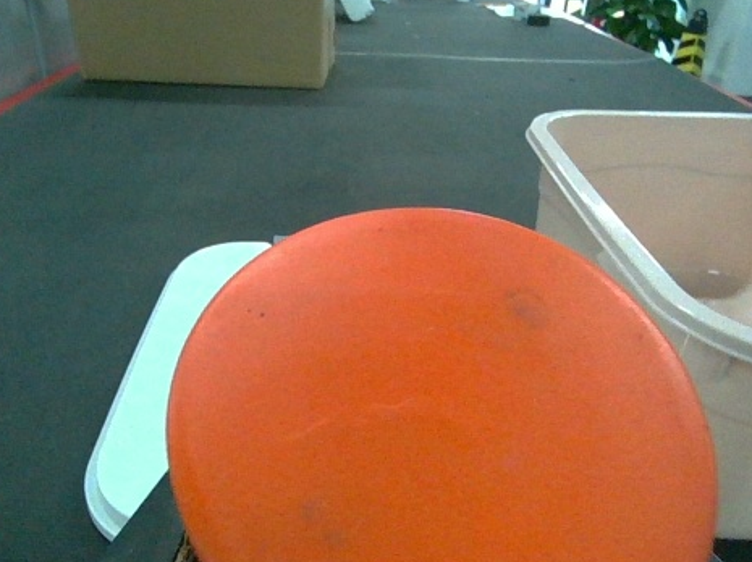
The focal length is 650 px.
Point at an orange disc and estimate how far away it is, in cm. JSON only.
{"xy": [443, 438], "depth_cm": 6.0}
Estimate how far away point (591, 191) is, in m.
0.371
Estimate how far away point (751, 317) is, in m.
0.522
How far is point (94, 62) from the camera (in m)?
1.206
